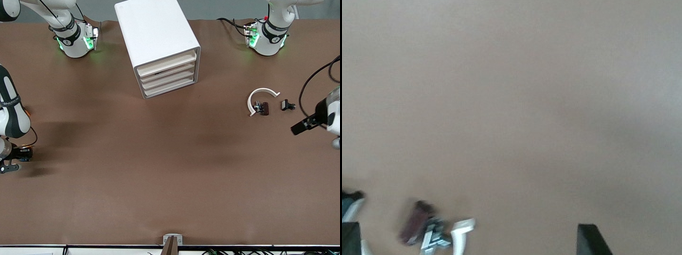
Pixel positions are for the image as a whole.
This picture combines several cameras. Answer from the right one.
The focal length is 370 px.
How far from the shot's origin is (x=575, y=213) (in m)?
0.552

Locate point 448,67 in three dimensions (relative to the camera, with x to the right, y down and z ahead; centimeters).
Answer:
(-8.7, -8.3, 49.5)

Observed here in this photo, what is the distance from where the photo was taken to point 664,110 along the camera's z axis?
1.692ft

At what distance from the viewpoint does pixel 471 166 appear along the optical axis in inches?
20.91

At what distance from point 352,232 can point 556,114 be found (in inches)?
15.58

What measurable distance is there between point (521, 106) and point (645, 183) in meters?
0.211

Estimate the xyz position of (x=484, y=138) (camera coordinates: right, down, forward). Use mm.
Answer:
(-39, 16, 521)

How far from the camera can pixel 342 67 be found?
1.613 feet

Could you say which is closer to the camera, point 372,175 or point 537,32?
point 537,32

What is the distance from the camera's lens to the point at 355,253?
147 mm

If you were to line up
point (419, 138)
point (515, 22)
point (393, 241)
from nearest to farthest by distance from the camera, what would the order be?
point (515, 22), point (419, 138), point (393, 241)

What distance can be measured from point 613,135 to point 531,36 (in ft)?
0.589

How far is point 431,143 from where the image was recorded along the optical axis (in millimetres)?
522

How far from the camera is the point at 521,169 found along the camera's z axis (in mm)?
533

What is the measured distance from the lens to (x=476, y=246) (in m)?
0.563

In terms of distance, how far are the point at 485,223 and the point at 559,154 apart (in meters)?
0.151

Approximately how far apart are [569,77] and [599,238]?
38.0 centimetres

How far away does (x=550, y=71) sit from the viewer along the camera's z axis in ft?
1.638

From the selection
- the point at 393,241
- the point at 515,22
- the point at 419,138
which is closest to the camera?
the point at 515,22

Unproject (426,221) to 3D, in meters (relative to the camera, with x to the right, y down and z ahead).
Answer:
(-0.125, 0.135, 0.531)

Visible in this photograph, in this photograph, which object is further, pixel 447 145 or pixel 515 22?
pixel 447 145

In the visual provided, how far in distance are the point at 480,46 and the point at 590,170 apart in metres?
0.234

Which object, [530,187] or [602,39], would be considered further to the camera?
[530,187]
